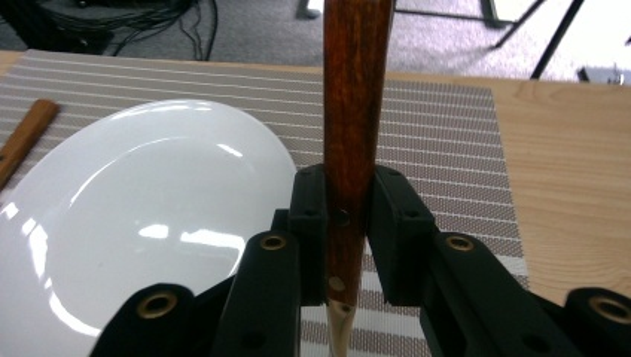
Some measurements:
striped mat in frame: Yes
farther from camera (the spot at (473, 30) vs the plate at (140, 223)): The spot at (473, 30)
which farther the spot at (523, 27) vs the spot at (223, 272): The spot at (523, 27)
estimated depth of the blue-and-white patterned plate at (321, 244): No blue-and-white patterned plate visible
